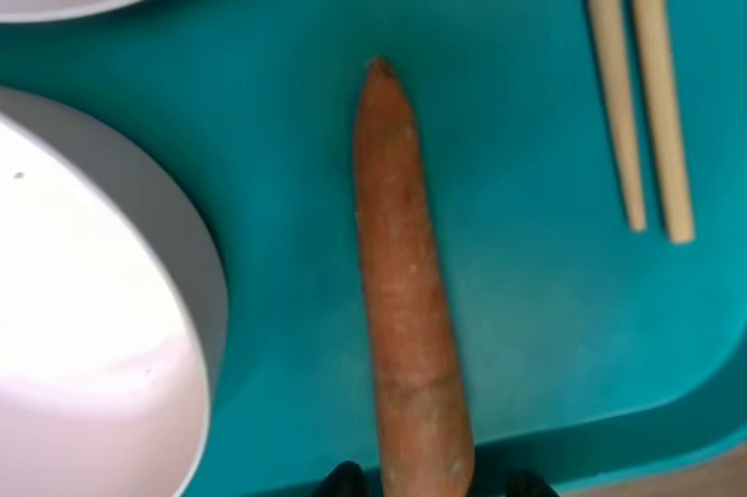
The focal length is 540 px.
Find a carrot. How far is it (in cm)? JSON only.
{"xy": [421, 405], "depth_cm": 14.0}
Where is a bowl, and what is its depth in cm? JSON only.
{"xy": [67, 297], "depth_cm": 15.4}
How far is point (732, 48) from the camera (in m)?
0.128
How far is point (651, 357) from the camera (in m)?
0.165
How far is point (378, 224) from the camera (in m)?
0.128
